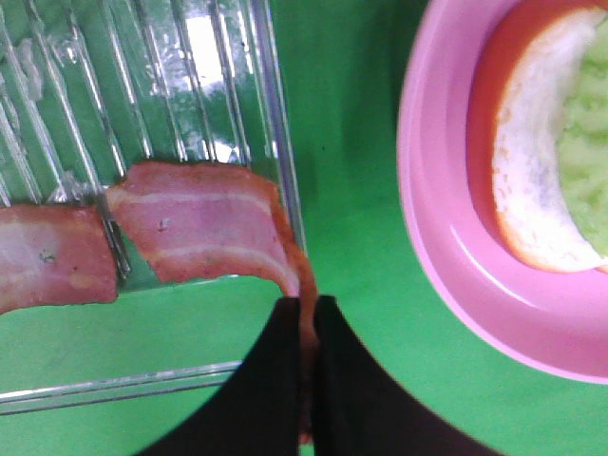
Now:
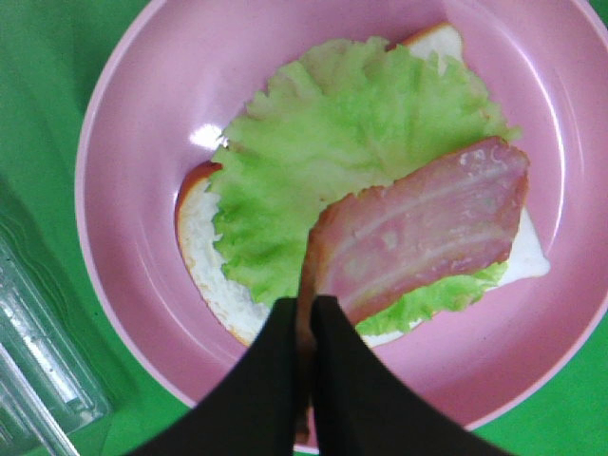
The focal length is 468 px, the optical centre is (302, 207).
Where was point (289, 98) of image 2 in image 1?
out of view
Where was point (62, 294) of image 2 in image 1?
[289, 111]
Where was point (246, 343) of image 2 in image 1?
[509, 231]
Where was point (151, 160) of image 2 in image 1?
out of view
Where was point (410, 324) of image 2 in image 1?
out of view
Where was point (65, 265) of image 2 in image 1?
[309, 74]
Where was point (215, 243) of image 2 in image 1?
[564, 99]
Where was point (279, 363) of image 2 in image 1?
on the gripper
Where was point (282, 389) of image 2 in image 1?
on the gripper
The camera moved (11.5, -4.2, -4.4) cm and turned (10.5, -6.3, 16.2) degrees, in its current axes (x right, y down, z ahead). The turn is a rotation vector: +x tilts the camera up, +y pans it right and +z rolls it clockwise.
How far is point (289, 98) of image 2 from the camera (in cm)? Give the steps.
Match in image 1: out of view, so can't triangulate
Depth by eye ~ 17.0 cm
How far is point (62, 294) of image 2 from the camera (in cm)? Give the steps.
Match in image 1: (289, 111)
Lens distortion: small
Corrected for the turn = (289, 111) rotated by (-10.5, 6.3, -16.2) degrees = (326, 197)
Shift in x = 326 - 62 = 264 px
Pixels from centre = 326 - 302 = 24 px
Depth = (focal length * move right - pixels from centre * move ahead) / shift = (468 * 11.5 - 24 * (-4.4)) / 264 = (5382 - (-105.6)) / 264 = 5487.6 / 264 = 20.8 cm
